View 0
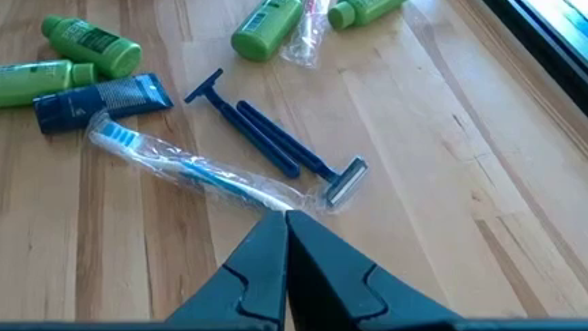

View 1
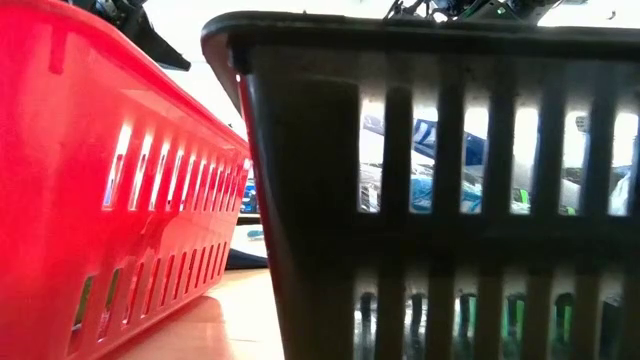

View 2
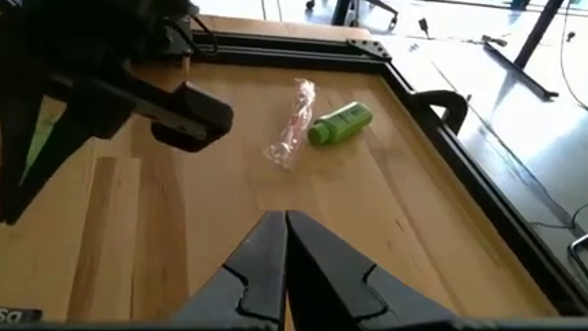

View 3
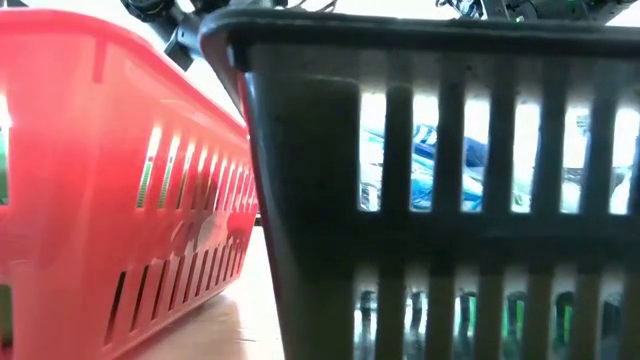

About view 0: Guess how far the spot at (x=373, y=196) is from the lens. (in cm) 32.0
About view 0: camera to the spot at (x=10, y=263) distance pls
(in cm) 26.5
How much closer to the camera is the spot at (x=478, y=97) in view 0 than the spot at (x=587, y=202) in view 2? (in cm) 173.9
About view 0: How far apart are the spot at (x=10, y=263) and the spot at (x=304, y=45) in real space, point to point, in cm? 28.7
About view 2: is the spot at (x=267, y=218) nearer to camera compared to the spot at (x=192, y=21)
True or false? true
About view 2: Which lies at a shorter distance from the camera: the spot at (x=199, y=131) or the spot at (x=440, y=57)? spot at (x=199, y=131)
